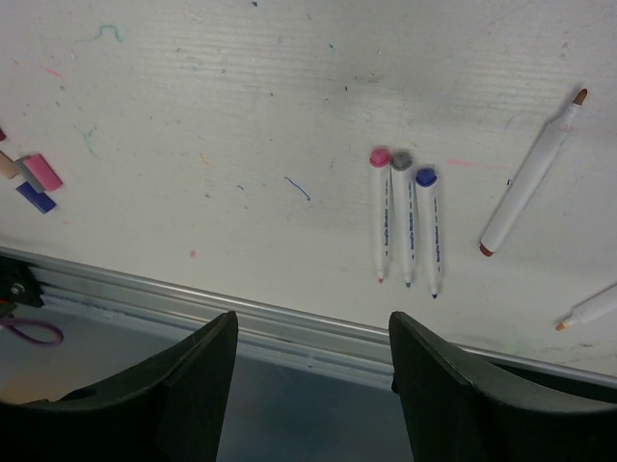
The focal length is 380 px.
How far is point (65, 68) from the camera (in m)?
0.25
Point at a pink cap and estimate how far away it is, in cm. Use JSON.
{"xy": [35, 163], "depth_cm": 30.8}
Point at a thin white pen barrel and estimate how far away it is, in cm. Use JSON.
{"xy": [545, 151], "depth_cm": 21.1}
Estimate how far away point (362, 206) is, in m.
0.27
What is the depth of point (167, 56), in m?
0.23
